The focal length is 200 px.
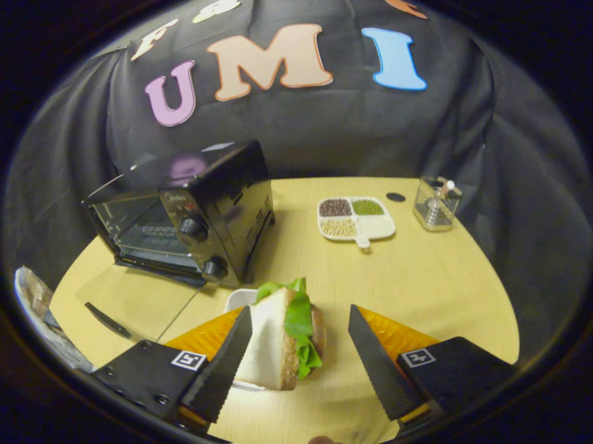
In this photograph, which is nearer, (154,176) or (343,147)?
(154,176)

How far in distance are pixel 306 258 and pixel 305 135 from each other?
44.9 centimetres

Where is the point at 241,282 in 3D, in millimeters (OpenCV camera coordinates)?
(-87, 107, 294)

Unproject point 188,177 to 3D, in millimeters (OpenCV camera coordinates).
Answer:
(-124, -60, 203)

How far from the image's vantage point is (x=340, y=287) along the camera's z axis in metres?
0.28

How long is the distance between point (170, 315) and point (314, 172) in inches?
24.30

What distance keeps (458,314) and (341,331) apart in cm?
18.3

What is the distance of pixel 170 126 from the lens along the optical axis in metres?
0.61

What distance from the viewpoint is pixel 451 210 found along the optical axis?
333mm

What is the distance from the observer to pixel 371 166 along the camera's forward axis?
0.61 m

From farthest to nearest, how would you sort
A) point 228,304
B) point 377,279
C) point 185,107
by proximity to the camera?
point 185,107 > point 377,279 > point 228,304

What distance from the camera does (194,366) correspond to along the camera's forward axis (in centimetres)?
5.3

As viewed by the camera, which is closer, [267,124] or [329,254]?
[329,254]

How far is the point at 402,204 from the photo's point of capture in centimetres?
44.8

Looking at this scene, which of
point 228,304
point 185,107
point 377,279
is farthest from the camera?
point 185,107

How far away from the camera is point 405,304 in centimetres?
23.7

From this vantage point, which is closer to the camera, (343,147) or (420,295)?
(420,295)

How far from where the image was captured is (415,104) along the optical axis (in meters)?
0.43

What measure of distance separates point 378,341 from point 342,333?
174mm

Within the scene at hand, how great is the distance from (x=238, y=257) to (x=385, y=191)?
42.7 cm

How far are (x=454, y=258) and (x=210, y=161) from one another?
0.44 m

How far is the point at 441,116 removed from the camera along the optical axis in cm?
43.5

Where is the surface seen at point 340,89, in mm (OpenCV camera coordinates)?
(122, -447, 456)
